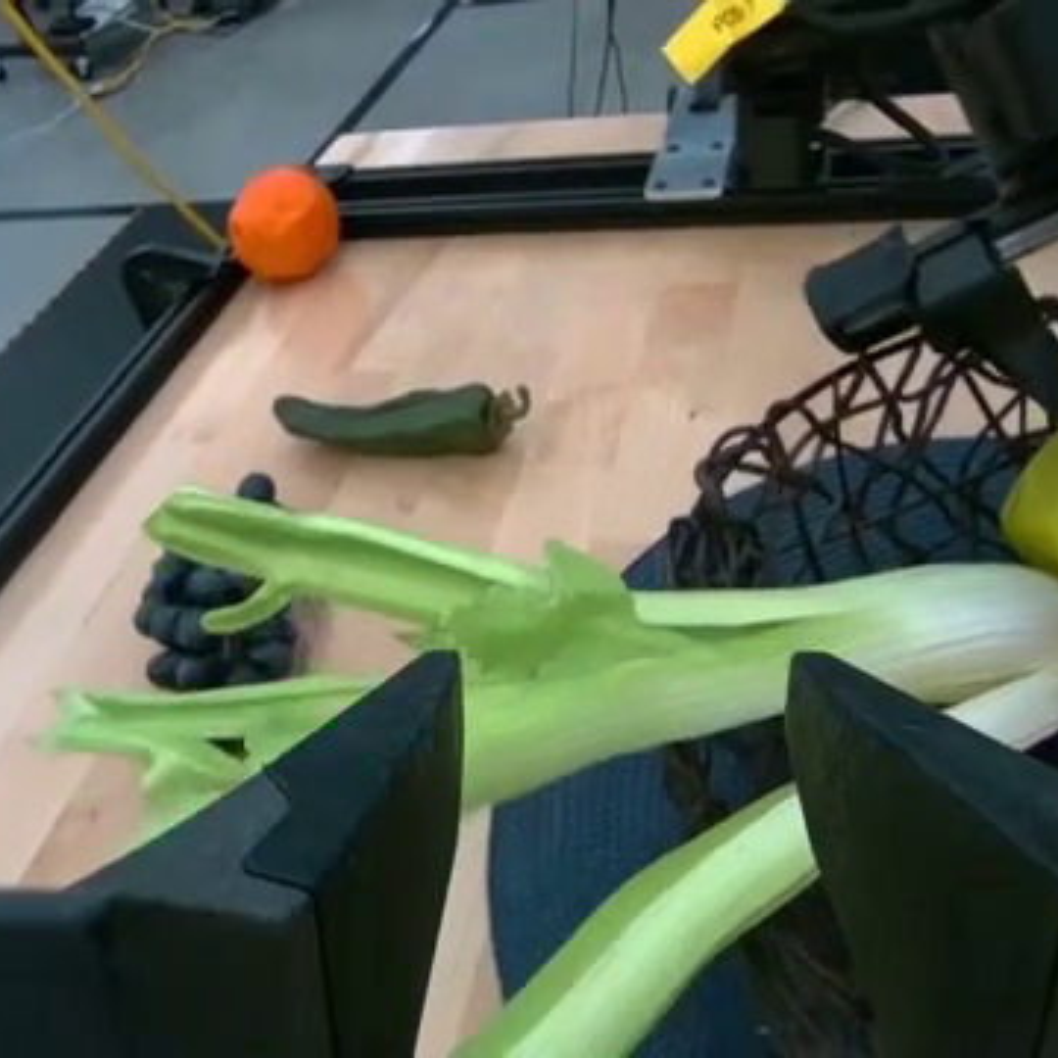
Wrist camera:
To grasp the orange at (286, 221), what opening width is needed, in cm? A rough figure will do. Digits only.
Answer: 7
